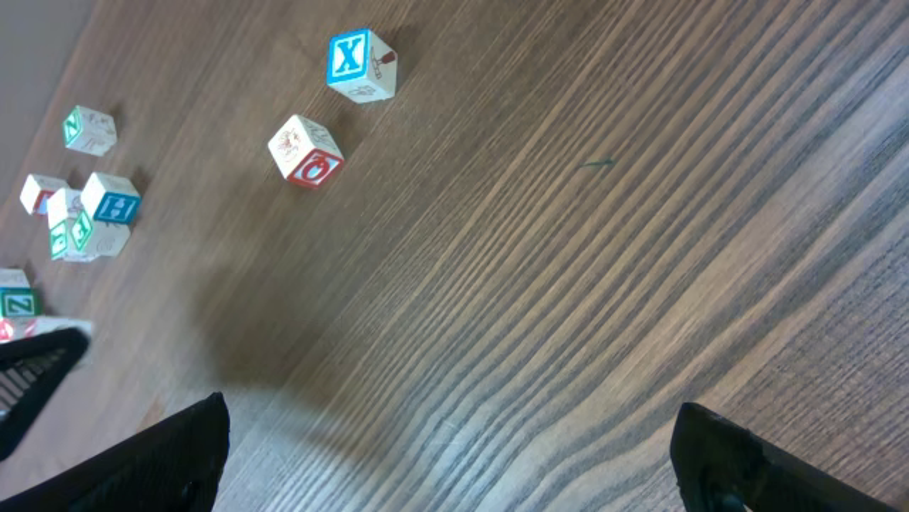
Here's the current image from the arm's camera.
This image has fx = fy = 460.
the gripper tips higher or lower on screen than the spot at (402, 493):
Higher.
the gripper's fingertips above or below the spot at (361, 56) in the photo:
Below.
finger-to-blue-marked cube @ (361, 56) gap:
22.8 cm.
